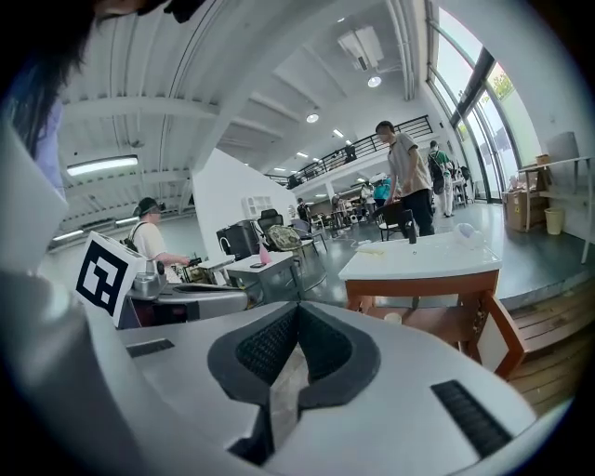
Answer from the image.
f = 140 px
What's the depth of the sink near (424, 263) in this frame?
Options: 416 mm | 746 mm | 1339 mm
416 mm
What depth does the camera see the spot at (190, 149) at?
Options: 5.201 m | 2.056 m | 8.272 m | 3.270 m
2.056 m
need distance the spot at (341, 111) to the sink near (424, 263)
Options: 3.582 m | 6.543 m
6.543 m
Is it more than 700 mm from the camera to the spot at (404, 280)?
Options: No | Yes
No
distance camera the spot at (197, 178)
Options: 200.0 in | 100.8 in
100.8 in
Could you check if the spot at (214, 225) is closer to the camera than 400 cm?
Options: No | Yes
Yes
